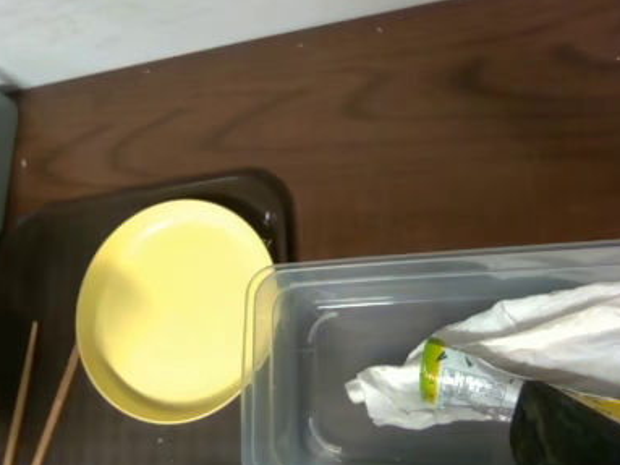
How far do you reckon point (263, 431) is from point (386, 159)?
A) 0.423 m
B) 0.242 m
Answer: B
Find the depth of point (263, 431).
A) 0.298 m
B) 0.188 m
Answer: A
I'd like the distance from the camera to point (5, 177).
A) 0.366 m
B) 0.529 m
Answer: B
